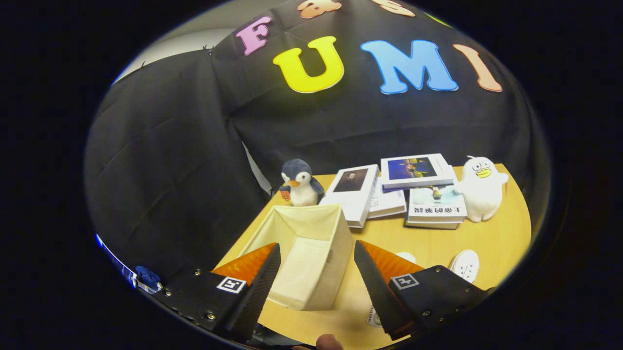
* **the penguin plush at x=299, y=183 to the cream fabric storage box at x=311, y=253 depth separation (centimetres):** 9.6
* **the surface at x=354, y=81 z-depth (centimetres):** 55.1
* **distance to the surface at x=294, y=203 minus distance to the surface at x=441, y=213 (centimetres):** 30.7
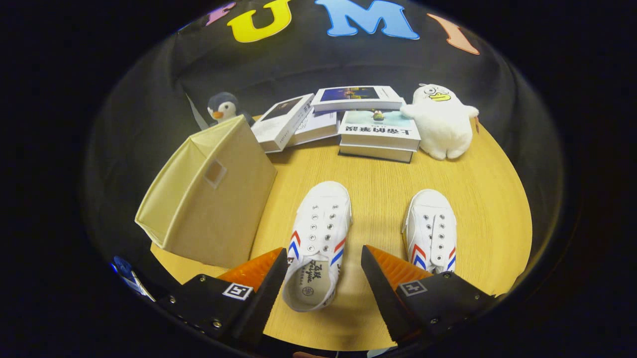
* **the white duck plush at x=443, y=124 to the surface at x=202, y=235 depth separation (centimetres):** 8.3
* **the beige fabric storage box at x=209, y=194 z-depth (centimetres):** 18.4
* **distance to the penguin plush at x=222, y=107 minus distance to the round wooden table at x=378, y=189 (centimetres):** 5.9
